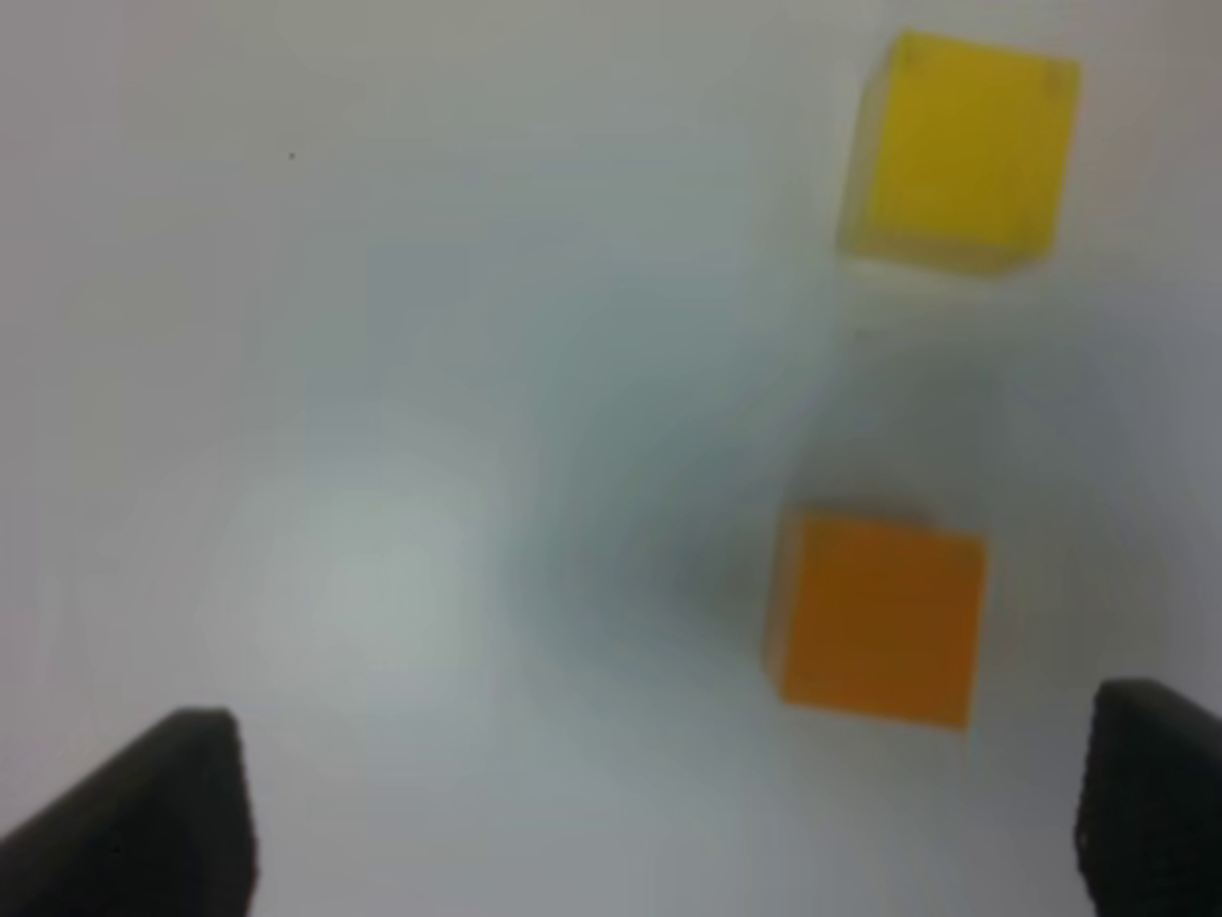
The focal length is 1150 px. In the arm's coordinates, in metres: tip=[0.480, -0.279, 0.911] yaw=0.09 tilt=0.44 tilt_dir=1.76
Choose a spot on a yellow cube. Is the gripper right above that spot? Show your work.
Yellow cube: at (965, 125)
Spot straight below the gripper: (655, 617)
Offset right in the image ≈ 0.067 m
Offset up in the image ≈ 0.109 m
Image right, in the arm's axes = (cos(yaw), sin(yaw)) = (cos(0.09), sin(0.09)) = (0.996, 0.090)
Image up, in the arm's axes = (-sin(yaw), cos(yaw)) = (-0.090, 0.996)
Move = offset right × image right + offset up × image up = 0.067 × (0.996, 0.090) + 0.109 × (-0.090, 0.996) = (0.057, 0.115) m
Goal = tip + move = (0.480, -0.279) + (0.057, 0.115) = (0.537, -0.164) m
Distance to move = √(0.057² + 0.115²) = 0.128 m
Lined up (within 0.02 m)? 0.128 ≥ 0.02, so no
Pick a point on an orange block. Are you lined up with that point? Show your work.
Orange block: at (875, 600)
Spot straight below the gripper: (655, 617)
Offset right in the image ≈ 0.047 m
Offset up in the image ≈ 0.007 m
Image right, in the arm's axes = (cos(yaw), sin(yaw)) = (cos(0.09), sin(0.09)) = (0.996, 0.090)
Image up, in the arm's axes = (-sin(yaw), cos(yaw)) = (-0.090, 0.996)
Move = offset right × image right + offset up × image up = 0.047 × (0.996, 0.090) + 0.007 × (-0.090, 0.996) = (0.046, 0.011) m
Goal = tip + move = (0.480, -0.279) + (0.046, 0.011) = (0.526, -0.268) m
Distance to move = √(0.046² + 0.011²) = 0.047 m
Lined up (within 0.02 m)? 0.047 ≥ 0.02, so no
